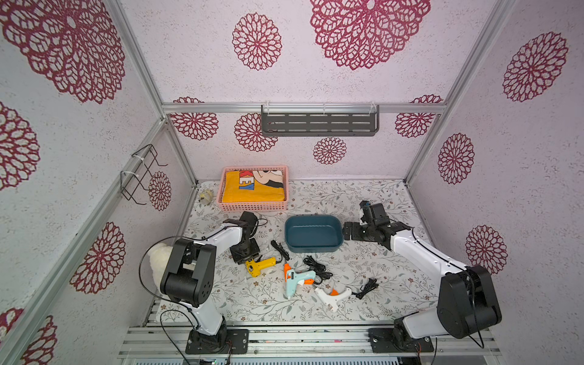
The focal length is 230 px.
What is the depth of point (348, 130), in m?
0.964
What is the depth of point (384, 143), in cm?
112.6
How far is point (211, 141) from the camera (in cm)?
109.3
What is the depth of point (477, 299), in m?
0.465
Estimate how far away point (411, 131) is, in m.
1.076
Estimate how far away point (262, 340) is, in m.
0.769
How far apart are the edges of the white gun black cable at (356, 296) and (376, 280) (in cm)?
10.7
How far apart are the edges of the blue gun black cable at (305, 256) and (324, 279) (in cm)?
11.6
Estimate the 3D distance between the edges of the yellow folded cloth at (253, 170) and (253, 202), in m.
0.195
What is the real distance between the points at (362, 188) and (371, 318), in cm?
64.3
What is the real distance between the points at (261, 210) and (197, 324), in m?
0.587
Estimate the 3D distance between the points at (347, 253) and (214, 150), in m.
0.804
